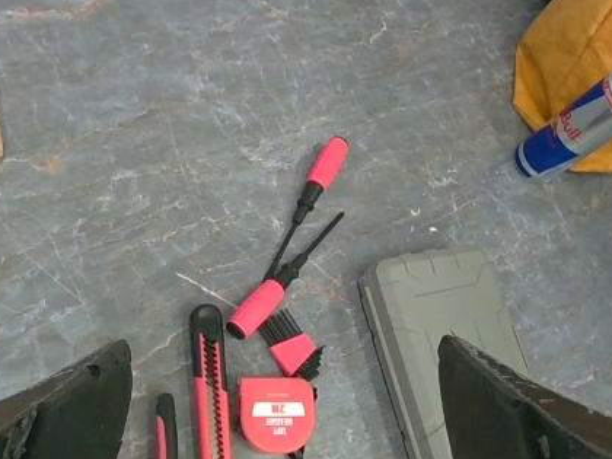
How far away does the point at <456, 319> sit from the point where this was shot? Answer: around 479 millimetres
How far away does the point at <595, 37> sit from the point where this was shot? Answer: around 608 millimetres
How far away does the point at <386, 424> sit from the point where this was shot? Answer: around 472 millimetres
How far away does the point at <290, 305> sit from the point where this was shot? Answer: around 485 millimetres
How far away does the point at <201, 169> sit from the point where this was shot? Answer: around 507 millimetres
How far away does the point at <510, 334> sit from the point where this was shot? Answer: around 492 millimetres
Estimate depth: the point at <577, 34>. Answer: around 624 millimetres
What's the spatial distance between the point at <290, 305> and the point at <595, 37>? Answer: around 424 millimetres
